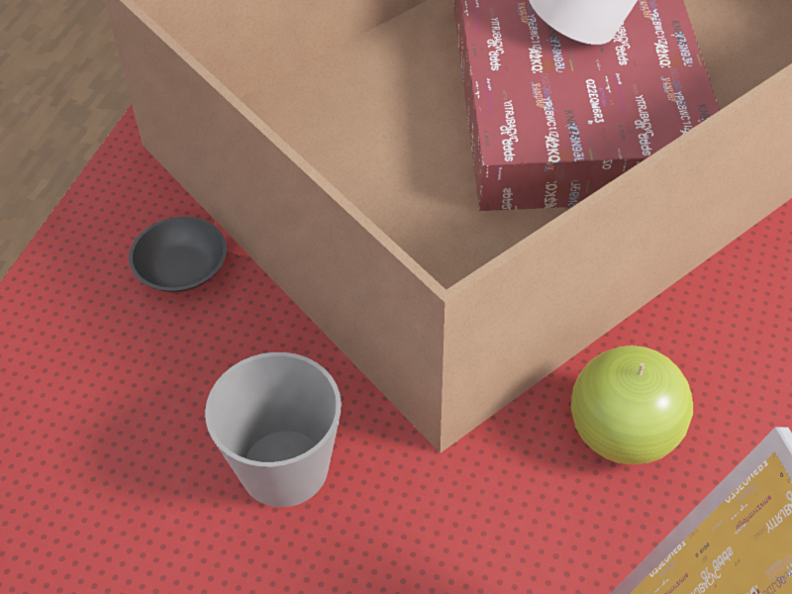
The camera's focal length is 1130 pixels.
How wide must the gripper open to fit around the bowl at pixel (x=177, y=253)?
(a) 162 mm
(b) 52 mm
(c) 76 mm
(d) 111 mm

(c) 76 mm

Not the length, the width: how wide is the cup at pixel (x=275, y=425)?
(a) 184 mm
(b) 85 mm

(b) 85 mm

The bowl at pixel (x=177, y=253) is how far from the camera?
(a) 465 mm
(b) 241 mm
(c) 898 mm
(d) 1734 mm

(c) 898 mm

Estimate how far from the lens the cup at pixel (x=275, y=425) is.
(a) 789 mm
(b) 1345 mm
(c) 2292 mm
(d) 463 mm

(a) 789 mm

